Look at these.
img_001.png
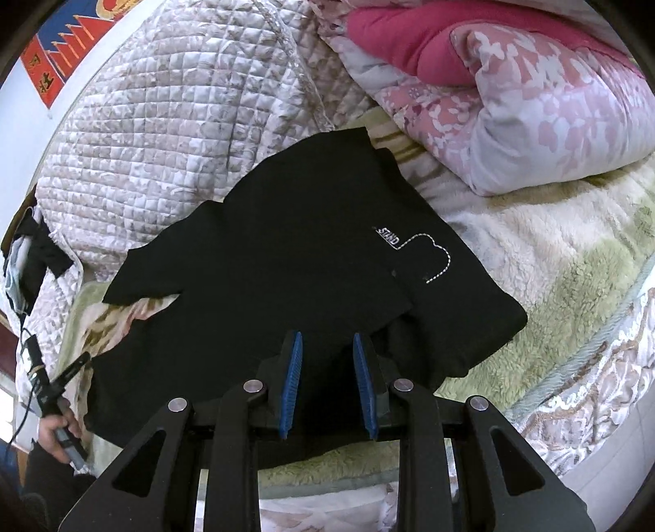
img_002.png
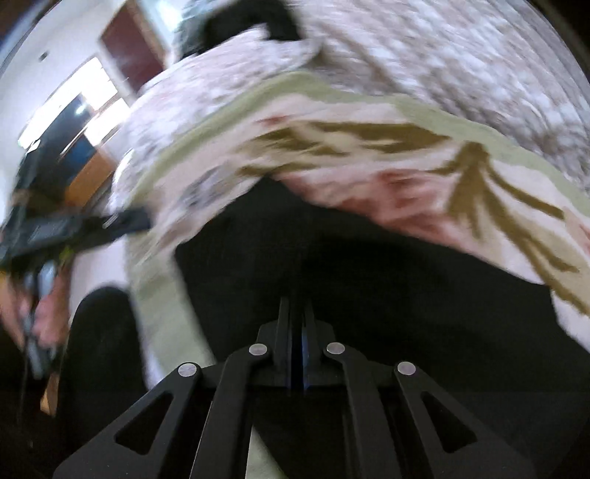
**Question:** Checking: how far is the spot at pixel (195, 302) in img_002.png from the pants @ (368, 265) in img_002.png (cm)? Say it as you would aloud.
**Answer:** sixteen centimetres

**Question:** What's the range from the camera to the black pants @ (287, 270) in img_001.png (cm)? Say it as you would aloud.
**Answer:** twenty-one centimetres

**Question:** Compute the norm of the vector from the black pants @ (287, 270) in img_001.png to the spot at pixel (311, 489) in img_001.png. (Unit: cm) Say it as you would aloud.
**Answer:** eighteen centimetres

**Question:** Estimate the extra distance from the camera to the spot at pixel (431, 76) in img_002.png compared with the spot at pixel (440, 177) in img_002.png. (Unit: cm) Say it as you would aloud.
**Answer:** four centimetres

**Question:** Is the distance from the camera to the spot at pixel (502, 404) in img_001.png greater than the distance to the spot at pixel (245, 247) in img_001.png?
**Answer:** no

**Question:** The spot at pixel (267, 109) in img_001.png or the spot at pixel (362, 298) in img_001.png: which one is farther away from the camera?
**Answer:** the spot at pixel (267, 109) in img_001.png

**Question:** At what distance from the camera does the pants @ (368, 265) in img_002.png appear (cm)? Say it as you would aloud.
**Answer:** sixteen centimetres

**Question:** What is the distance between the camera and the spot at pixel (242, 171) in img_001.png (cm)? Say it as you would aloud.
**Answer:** forty-five centimetres

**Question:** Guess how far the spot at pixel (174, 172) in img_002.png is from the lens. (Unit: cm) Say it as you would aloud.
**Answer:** thirty-one centimetres

